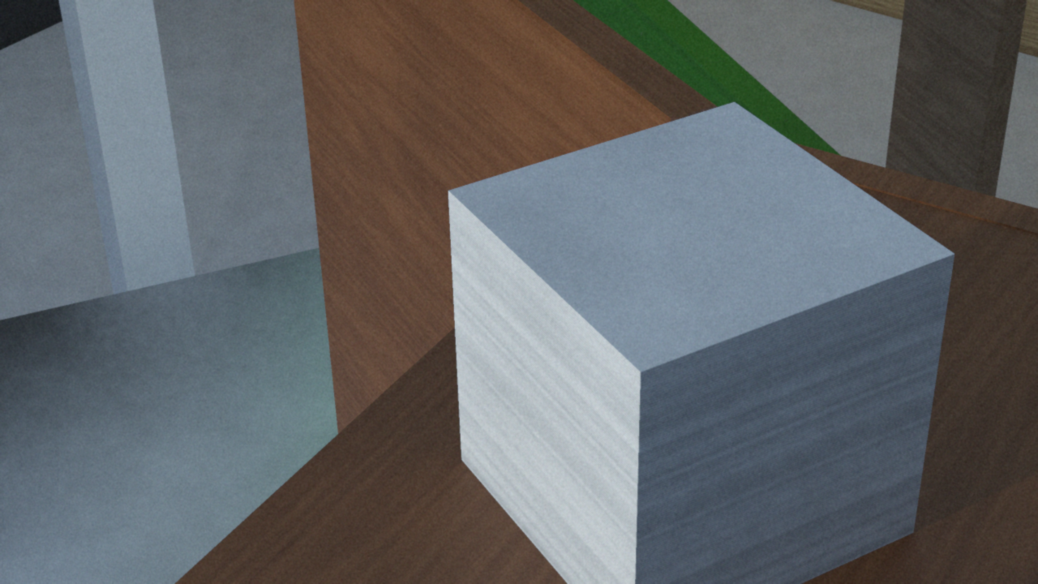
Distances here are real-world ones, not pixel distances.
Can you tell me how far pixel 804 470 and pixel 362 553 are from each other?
2.80 inches

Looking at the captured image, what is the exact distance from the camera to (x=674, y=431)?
232 mm

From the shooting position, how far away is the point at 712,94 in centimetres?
98.6

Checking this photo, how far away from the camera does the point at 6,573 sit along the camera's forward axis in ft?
3.142

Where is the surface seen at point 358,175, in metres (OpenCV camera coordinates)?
(-0.055, -0.040, 0.587)

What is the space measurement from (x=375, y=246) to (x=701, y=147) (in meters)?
0.331

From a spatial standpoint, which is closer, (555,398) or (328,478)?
(555,398)

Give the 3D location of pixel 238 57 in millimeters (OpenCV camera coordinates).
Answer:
(-524, -437, 3224)

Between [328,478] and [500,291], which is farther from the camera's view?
[328,478]

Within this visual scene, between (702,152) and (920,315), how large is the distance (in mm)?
44

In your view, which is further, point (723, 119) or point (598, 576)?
point (723, 119)

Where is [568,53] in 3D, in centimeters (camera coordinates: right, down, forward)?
(1.2, -5.8, 42.0)

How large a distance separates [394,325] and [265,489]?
0.439 m

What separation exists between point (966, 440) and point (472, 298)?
9.0 centimetres

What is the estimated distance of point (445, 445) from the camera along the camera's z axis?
29.4 centimetres

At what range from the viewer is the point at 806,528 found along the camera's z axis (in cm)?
25.8

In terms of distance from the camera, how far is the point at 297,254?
1218 millimetres

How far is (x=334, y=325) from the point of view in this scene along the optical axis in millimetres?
663

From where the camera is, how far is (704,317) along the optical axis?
23.2 centimetres

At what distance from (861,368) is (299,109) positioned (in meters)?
2.862

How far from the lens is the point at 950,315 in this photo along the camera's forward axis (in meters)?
0.322
